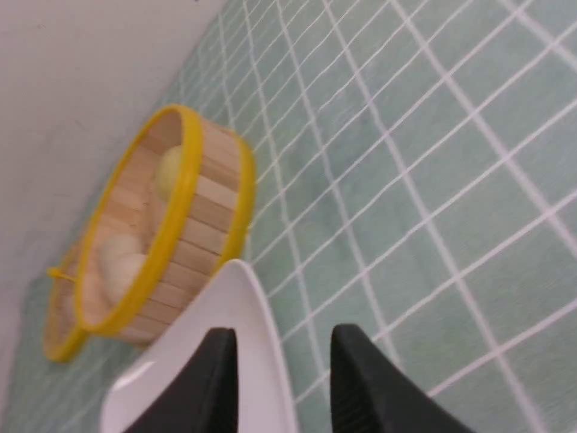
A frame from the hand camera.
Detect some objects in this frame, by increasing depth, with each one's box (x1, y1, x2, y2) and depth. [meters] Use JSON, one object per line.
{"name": "white plate", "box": [100, 260, 298, 433], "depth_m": 0.384}
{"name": "bamboo steamer basket", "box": [51, 105, 255, 346], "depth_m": 0.417}

